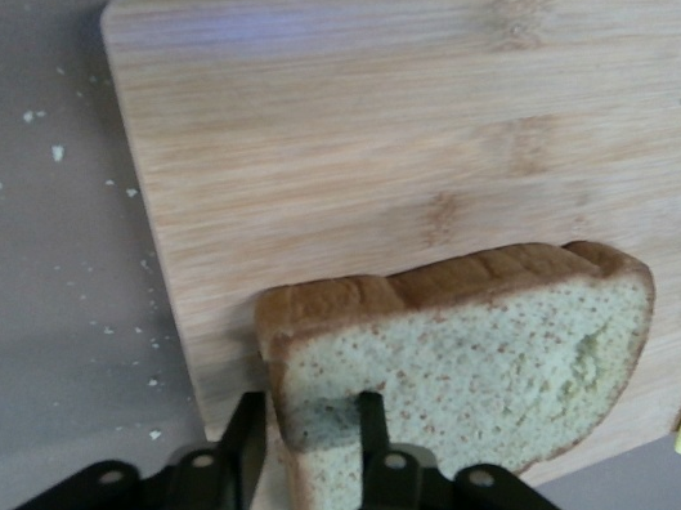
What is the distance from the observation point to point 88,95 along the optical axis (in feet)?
0.382

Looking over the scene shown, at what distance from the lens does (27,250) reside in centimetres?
13.0

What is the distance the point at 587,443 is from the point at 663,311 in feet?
0.275

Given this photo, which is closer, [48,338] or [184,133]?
[184,133]

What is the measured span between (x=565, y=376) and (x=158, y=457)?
0.501ft

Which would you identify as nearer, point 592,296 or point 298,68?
point 298,68

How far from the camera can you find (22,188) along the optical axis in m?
0.122

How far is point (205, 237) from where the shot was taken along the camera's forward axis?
0.130 meters

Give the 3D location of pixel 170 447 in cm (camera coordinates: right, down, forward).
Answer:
(-6.2, 7.0, 18.3)

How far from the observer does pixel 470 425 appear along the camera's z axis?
18.0 cm

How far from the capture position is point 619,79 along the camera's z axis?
144 mm

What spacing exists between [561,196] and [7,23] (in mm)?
157

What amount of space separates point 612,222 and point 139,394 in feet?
0.570

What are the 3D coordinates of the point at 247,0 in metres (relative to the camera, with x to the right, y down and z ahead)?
(-0.020, -0.055, 0.106)

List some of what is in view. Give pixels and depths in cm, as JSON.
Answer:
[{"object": "wooden cutting board", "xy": [384, 125], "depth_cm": 12.9}]

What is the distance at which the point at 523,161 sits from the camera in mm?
149

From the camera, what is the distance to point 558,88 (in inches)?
5.49

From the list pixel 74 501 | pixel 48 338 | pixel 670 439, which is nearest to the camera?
pixel 74 501
